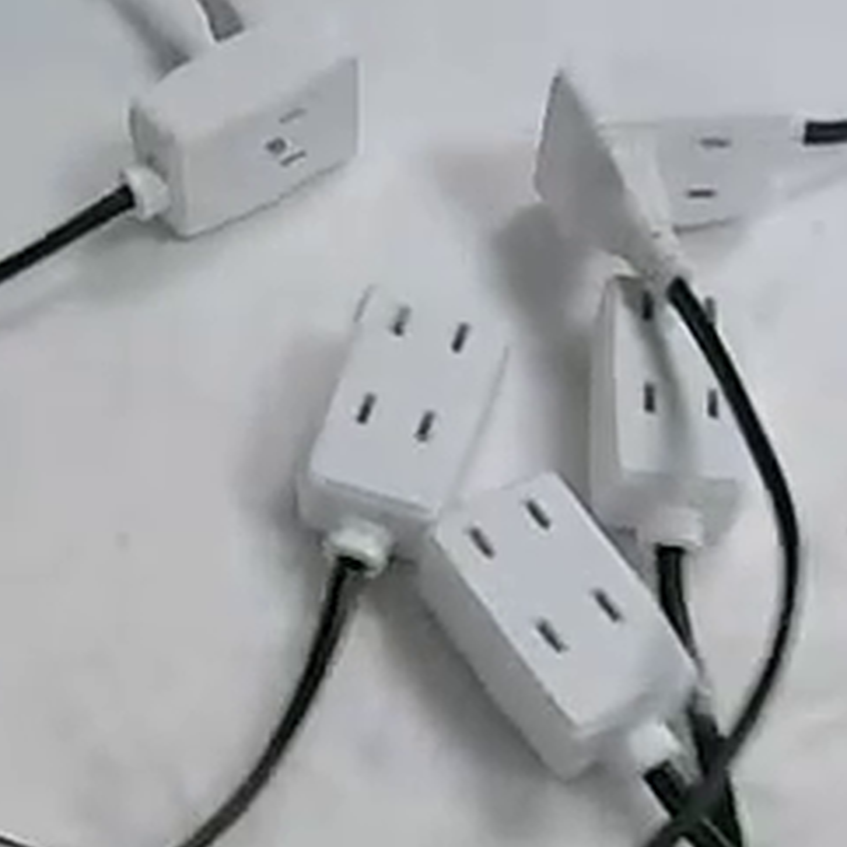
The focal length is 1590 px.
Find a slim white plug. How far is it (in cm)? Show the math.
Location: (663, 439)
Edges: (593, 413), (726, 413)
Apparent size = 726 - 593 = 133 px
Physical size ~ 2.4 cm
Depth = focal length * physical size / apparent size = 1590 * 2.4 / 133 = 28.7 cm
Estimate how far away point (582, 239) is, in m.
0.295
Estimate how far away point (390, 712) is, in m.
0.259
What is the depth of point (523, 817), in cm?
25.2
